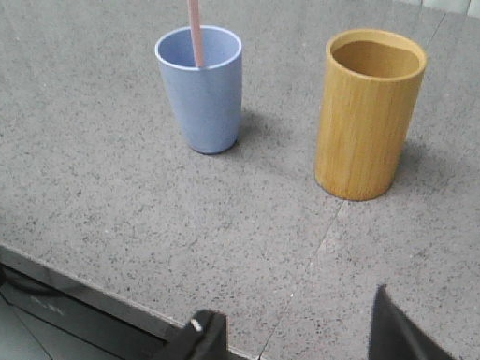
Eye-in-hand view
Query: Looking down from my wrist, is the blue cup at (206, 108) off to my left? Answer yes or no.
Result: yes
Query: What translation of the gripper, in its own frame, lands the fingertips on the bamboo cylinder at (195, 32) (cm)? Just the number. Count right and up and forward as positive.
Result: -8.1, +7.7, +31.1
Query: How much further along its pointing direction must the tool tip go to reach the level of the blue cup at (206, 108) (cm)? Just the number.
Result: 33.7
